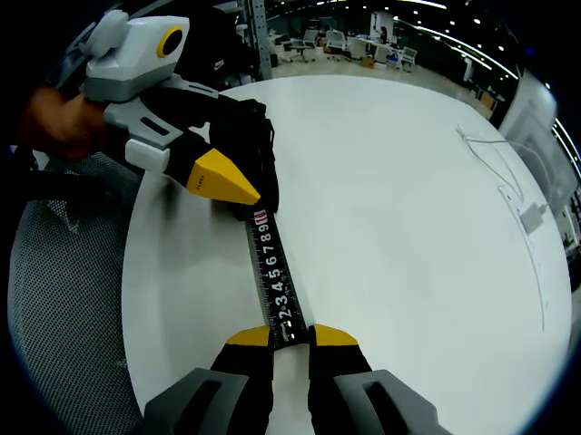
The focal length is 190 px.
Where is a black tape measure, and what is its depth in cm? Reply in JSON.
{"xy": [277, 292], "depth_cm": 11.6}
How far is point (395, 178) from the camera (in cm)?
18.9
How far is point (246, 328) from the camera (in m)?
0.124
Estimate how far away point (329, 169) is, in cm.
19.3
